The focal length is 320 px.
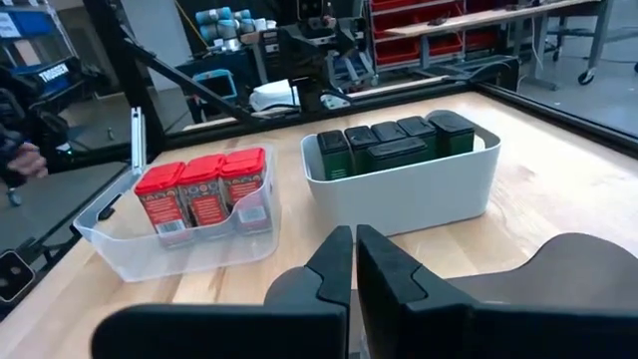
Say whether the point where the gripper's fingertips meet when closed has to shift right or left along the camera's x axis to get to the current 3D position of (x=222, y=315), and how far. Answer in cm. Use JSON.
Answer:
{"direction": "left", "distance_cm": 2.2}

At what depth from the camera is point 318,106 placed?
0.725m

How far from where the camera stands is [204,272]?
33.9cm

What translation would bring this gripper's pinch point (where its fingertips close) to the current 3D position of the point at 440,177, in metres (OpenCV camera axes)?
(0.098, -0.023, 0.188)

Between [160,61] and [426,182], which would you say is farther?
[160,61]

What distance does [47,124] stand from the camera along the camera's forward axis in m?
0.708

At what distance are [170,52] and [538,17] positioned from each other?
465.4 cm

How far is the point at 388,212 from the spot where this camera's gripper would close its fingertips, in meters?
0.211

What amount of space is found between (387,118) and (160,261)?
0.501 metres

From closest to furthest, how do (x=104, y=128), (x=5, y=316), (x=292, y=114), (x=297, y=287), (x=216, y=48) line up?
(x=297, y=287), (x=5, y=316), (x=292, y=114), (x=216, y=48), (x=104, y=128)

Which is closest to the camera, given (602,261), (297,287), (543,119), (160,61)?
(297,287)

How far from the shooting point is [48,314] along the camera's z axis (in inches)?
12.75

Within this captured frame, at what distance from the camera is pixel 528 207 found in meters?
0.339

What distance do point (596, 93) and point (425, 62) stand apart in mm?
1644

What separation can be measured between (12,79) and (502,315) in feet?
3.079

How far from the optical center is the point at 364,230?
99 mm

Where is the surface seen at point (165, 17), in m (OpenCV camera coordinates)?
(-2.170, -2.290, 4.460)

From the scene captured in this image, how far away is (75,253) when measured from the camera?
416 millimetres

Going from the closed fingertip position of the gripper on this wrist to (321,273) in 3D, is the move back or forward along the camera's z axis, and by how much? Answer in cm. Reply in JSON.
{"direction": "back", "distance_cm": 3.9}

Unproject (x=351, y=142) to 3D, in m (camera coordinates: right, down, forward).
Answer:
(0.033, -0.044, 0.361)

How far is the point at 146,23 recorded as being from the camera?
4.500m

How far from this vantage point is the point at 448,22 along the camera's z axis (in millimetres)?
3323

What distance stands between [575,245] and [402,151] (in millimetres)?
167

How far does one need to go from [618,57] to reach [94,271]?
4.926 m

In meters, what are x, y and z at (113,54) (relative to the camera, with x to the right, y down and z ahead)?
(-0.417, -0.255, 0.640)

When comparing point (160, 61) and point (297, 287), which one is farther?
point (160, 61)
